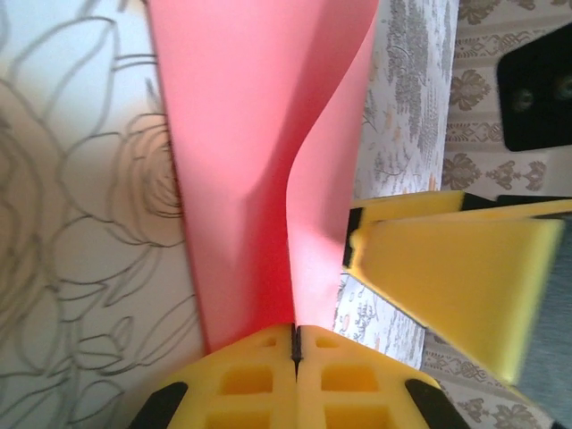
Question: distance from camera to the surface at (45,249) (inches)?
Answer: approximately 1.9 inches

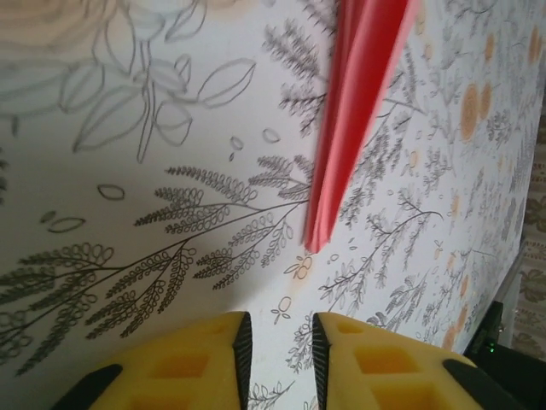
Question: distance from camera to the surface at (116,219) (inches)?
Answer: approximately 2.8 inches

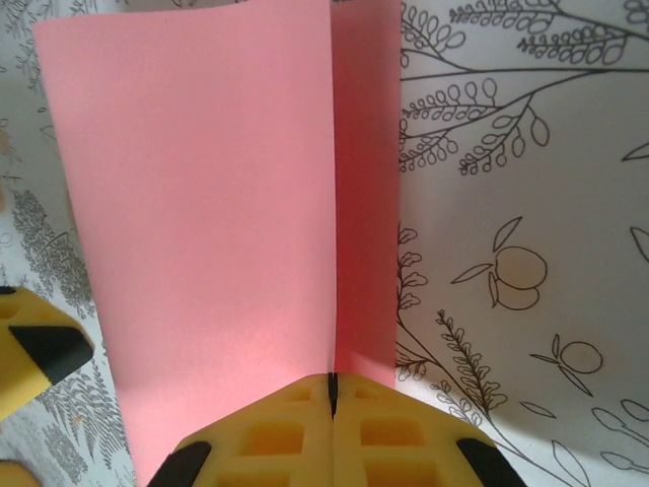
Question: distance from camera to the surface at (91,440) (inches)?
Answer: approximately 9.9 inches

